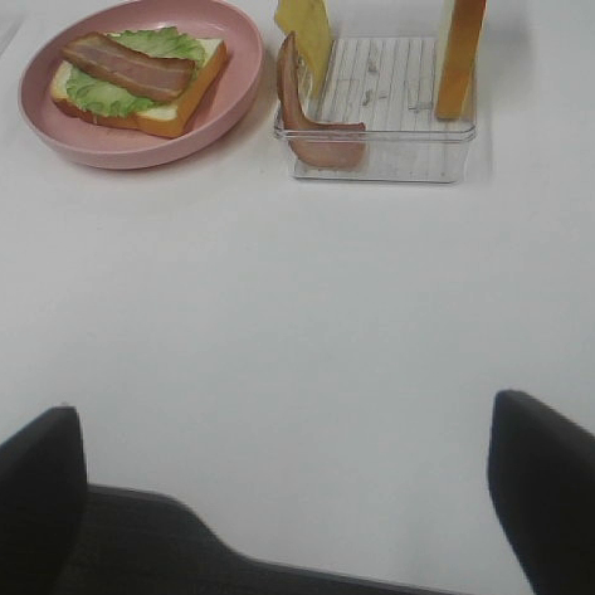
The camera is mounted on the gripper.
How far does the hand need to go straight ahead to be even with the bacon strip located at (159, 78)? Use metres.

0.422

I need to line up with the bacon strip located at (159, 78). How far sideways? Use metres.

0.085 left

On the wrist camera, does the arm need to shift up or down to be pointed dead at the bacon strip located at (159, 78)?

up

